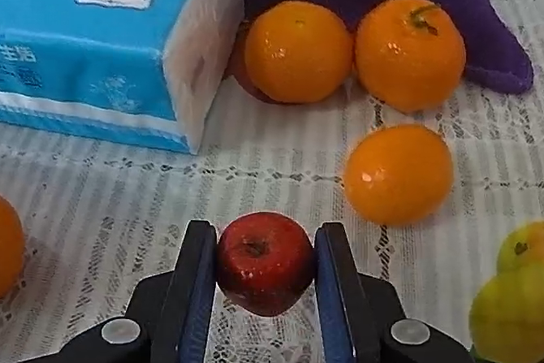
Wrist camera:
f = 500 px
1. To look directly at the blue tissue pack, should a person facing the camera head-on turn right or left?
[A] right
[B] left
A
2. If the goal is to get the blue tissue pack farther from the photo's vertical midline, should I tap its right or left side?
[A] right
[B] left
A
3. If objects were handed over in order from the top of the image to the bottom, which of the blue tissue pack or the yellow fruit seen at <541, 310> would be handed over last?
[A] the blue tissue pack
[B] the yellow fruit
B
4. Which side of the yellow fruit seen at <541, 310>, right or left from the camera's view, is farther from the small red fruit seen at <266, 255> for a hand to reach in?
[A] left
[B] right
B
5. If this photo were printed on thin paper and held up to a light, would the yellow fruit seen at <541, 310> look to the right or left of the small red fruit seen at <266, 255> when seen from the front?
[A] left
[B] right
B
